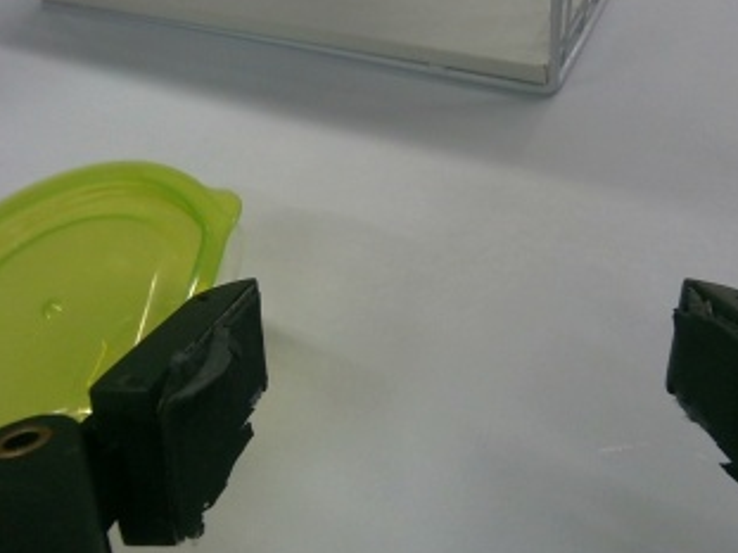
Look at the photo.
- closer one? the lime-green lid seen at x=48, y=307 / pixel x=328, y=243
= lime-green lid seen at x=48, y=307
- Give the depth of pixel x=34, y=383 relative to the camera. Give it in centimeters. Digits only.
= 18
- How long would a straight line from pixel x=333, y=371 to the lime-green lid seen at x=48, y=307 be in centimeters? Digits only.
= 10
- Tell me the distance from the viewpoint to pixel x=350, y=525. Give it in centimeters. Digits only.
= 16
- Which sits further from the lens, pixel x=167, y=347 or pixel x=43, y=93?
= pixel x=43, y=93
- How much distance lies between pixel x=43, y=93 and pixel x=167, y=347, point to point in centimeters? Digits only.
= 34
